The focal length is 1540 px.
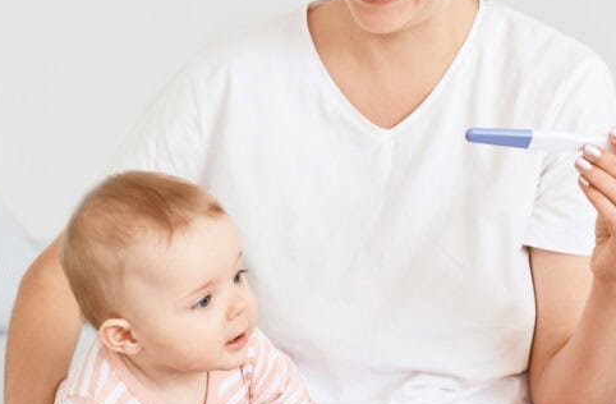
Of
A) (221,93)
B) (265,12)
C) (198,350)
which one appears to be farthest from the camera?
(265,12)

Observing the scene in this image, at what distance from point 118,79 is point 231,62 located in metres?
1.74

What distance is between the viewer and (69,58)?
317 centimetres

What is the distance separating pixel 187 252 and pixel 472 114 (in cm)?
34

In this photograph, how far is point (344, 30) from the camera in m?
1.49

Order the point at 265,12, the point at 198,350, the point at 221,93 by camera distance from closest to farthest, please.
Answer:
the point at 198,350
the point at 221,93
the point at 265,12

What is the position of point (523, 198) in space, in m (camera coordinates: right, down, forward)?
(0.20, 0.00, 1.42)

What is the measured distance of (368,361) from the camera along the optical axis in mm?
1434

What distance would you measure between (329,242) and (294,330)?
9 cm

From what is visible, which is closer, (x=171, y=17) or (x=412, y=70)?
(x=412, y=70)

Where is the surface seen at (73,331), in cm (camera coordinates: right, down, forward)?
(-22, 12, 147)

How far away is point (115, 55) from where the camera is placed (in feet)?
10.4

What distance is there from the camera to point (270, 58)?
4.87 feet

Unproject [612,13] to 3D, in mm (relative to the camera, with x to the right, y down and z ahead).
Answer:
(534, -330, 2692)

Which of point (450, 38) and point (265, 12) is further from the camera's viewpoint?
point (265, 12)

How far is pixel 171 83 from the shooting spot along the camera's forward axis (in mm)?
1511

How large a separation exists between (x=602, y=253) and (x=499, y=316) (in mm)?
172

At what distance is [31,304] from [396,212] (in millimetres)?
363

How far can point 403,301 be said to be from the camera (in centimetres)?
144

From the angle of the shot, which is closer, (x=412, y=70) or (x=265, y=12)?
(x=412, y=70)

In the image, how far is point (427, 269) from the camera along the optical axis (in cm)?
144

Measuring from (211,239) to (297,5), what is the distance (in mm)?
1835

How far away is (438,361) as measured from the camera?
143 cm
